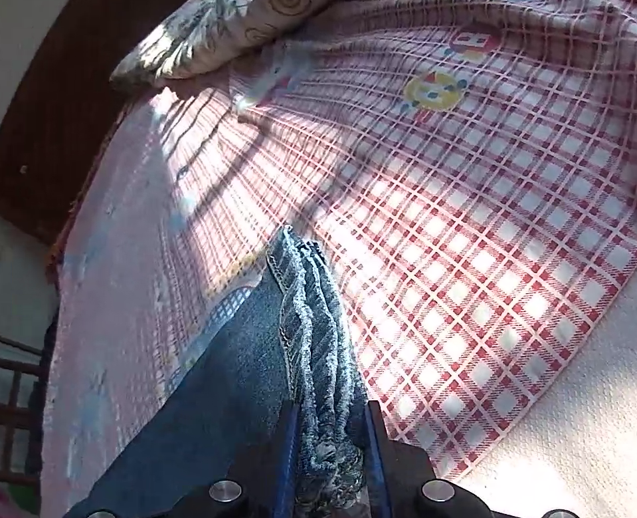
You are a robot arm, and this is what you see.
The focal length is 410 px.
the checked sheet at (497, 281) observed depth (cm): 14.3
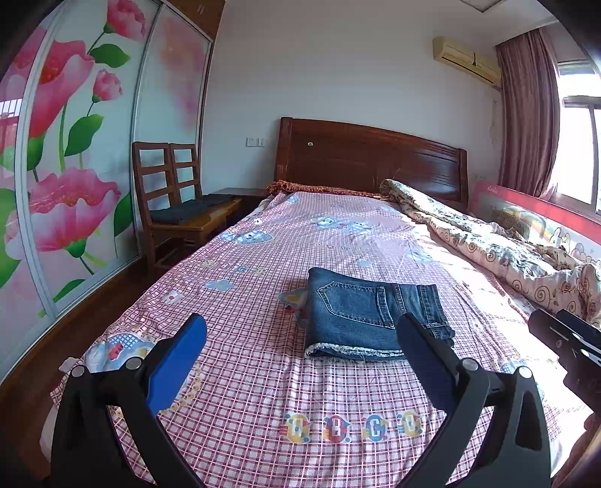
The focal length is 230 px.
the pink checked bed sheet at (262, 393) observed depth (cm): 25.6
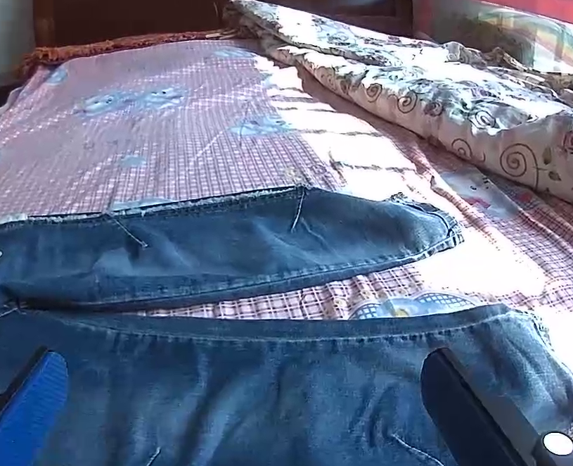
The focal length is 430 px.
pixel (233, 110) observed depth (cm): 93.8
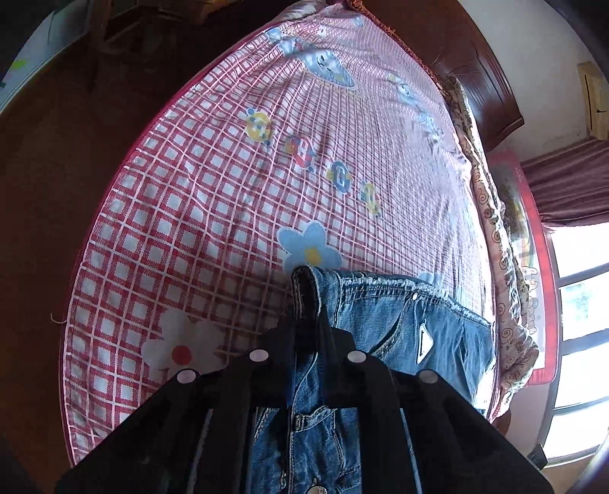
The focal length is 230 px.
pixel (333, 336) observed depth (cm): 9.2
